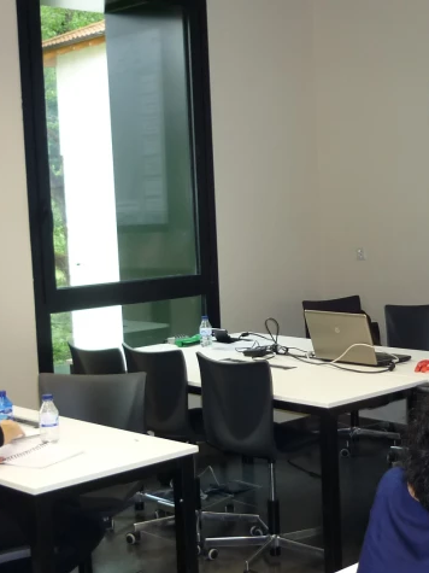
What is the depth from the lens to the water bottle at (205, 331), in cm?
512.9
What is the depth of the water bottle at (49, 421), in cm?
339.3
